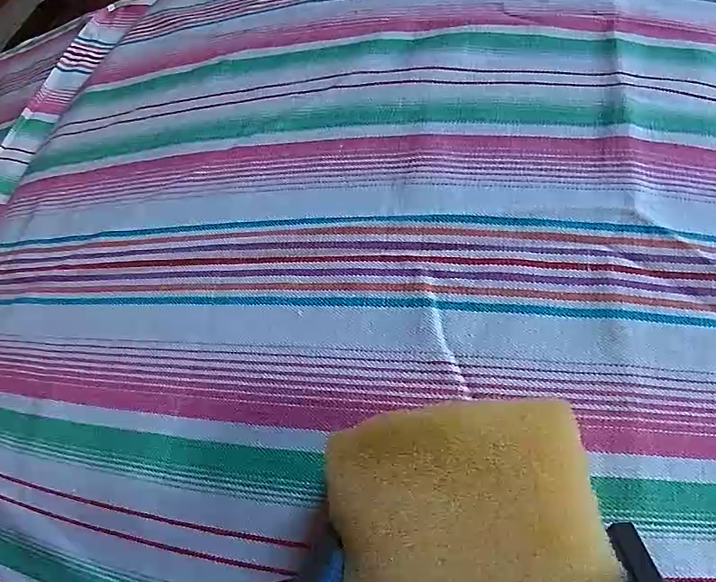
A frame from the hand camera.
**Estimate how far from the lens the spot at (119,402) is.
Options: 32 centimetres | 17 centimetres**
17 centimetres

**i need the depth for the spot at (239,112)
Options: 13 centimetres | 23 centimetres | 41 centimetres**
23 centimetres

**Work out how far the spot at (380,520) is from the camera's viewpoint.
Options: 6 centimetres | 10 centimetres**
10 centimetres

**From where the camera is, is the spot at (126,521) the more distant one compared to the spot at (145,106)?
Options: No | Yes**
No

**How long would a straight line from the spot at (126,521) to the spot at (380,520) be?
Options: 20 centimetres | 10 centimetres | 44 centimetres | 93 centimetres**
10 centimetres

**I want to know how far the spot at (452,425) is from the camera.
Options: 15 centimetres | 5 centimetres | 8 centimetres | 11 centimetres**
11 centimetres

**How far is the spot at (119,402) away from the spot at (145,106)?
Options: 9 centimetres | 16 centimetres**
16 centimetres

